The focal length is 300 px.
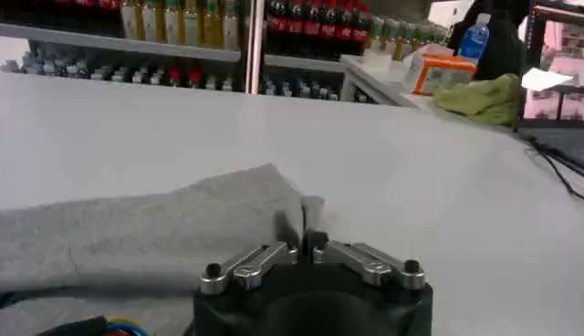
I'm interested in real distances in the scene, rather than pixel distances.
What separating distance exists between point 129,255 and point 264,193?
0.401 feet

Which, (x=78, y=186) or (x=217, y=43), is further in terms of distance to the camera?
(x=217, y=43)

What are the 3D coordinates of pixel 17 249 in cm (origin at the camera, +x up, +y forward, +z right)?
(-5.2, 20.4, -18.9)

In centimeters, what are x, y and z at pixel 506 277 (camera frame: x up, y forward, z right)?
(-8.7, 25.3, 17.9)

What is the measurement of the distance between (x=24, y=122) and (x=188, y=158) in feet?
0.669

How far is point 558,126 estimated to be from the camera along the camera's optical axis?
0.631 m

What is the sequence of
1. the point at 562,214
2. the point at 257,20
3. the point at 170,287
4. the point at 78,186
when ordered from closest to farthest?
the point at 170,287, the point at 78,186, the point at 562,214, the point at 257,20

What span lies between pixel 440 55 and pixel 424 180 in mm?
554

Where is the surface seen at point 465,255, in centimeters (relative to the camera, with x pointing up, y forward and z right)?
(-7.3, 26.9, 15.3)

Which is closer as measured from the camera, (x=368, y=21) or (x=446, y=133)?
(x=446, y=133)

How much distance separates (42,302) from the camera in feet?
0.579

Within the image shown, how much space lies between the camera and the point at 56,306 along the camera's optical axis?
176 millimetres

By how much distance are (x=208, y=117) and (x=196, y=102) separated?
0.062 m

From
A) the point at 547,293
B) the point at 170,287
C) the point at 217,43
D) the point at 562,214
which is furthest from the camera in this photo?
the point at 217,43

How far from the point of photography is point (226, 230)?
0.792 ft

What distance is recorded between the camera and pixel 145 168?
309mm

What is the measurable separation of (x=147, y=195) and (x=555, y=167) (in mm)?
562

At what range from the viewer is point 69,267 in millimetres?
193

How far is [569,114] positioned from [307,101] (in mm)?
566

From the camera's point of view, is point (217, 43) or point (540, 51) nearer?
point (540, 51)

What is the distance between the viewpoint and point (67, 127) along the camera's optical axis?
357 mm

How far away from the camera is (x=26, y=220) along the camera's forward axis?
0.740ft

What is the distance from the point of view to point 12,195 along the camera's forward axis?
0.247m
